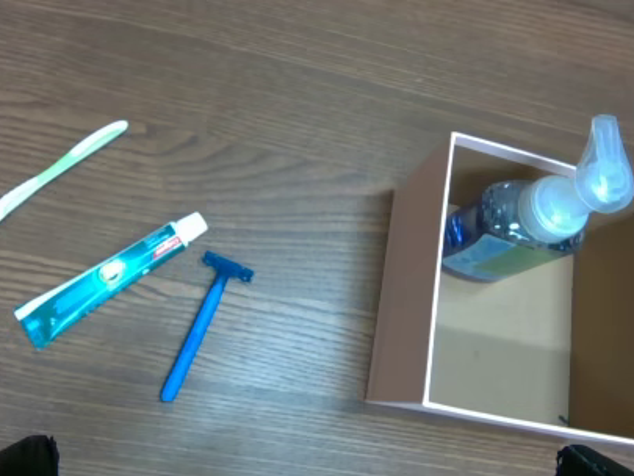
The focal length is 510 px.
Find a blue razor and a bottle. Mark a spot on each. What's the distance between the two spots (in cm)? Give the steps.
Blue razor: at (229, 268), depth ≈ 38.6 cm
Bottle: at (517, 229), depth ≈ 33.9 cm
Offset in the image plane ≈ 20.1 cm
Depth offset = 38.6 − 33.9 = 4.7 cm
Total distance = √(offset in the image plane² + depth offset²) = √(20.1² + 4.7²) = 20.6 cm
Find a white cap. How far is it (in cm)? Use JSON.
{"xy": [190, 226], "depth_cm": 37.7}
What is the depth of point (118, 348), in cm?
36.7
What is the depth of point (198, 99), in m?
0.423
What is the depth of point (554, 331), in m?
0.450
